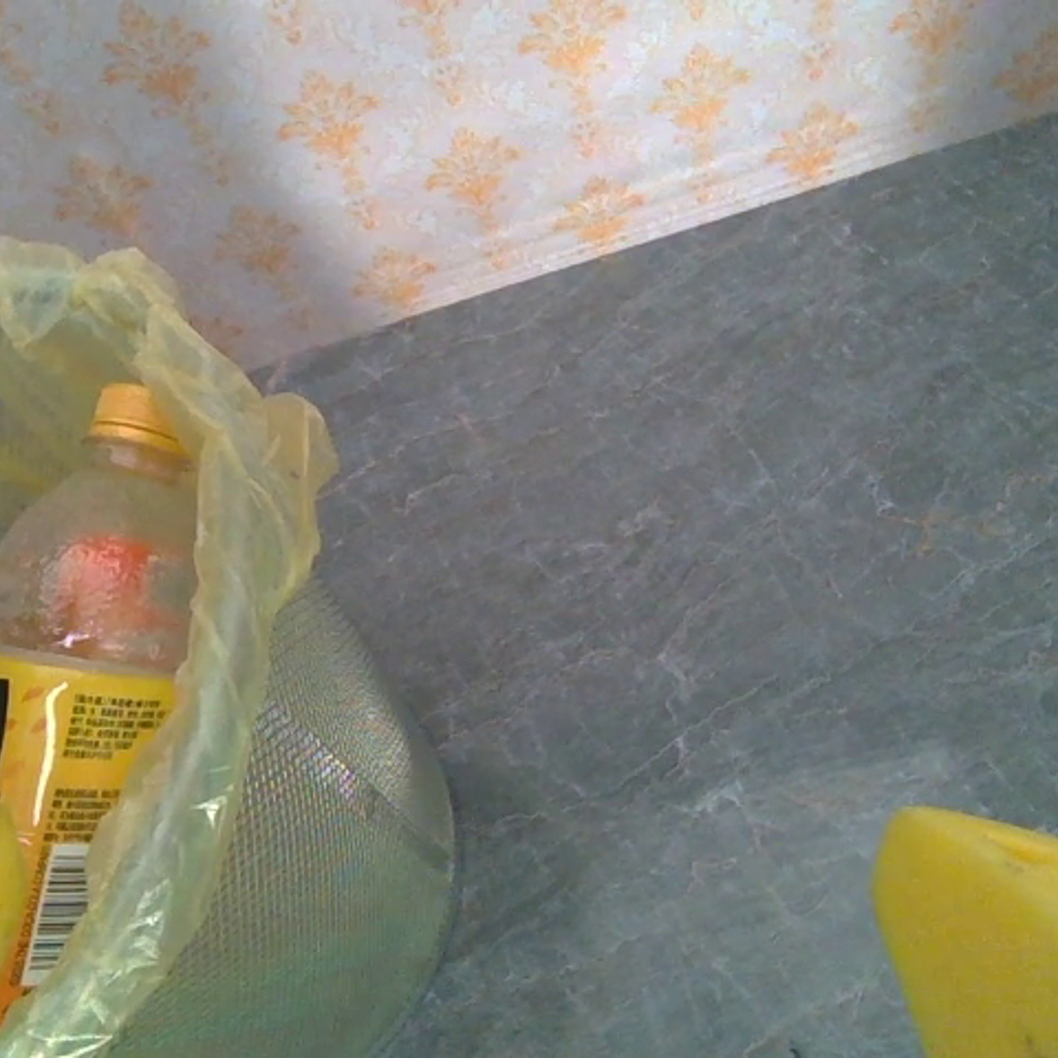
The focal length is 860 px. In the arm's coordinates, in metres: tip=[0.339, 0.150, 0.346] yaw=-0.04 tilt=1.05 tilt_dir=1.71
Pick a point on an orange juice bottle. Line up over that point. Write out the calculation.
Orange juice bottle: pixel (76, 649)
Going straight down, the gripper lands at: (675, 1014)
Error right in the image ≈ -0.124 m
Error up in the image ≈ 0.072 m
Image right, in the arm's axes = (cos(yaw), sin(yaw)) = (cos(-0.04), sin(-0.04)) = (0.999, -0.040)
Image up, in the arm's axes = (-sin(yaw), cos(yaw)) = (0.040, 0.999)
Move = error right × image right + error up × image up = -0.124 × (0.999, -0.040) + 0.072 × (0.040, 0.999) = (-0.121, 0.077) m
New position = tip + move = (0.339, 0.150) + (-0.121, 0.077) = (0.218, 0.227) m
Length of the move = √((-0.121)² + 0.077²) = 0.143 m
Lined up already (within 0.02 m)? 0.143 ≥ 0.02, so no
